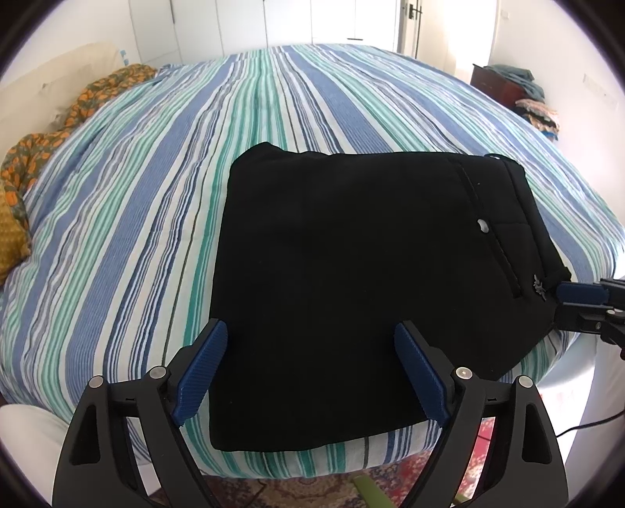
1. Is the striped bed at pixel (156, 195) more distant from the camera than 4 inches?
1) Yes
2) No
1) Yes
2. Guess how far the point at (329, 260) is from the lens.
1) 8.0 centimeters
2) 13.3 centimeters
2) 13.3 centimeters
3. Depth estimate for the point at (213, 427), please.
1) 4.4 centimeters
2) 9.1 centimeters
2) 9.1 centimeters
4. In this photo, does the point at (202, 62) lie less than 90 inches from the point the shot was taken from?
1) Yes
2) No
1) Yes
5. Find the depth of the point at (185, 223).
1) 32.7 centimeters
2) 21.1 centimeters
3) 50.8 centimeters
2) 21.1 centimeters
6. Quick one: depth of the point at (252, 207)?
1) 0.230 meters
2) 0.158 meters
2) 0.158 meters
